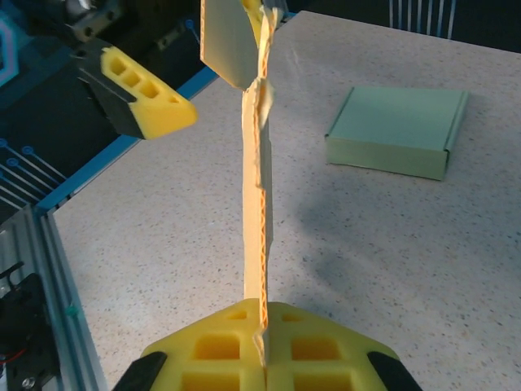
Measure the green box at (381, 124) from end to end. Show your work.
Actual size ≈ 14.9 cm
Edge pixels: (336, 117), (456, 136)
Size in the image = sqrt((456 - 336)^2 + (136 - 117)^2) = 121 px
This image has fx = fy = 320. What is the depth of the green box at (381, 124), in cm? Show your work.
Distance = focal length * actual size / size in the image = 320 * 14.9 / 121 = 39.4 cm
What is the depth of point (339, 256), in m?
0.374
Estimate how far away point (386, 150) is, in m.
0.391
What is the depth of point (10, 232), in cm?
64.5
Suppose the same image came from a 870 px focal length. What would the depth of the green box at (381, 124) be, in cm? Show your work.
Distance = focal length * actual size / size in the image = 870 * 14.9 / 121 = 107.1 cm
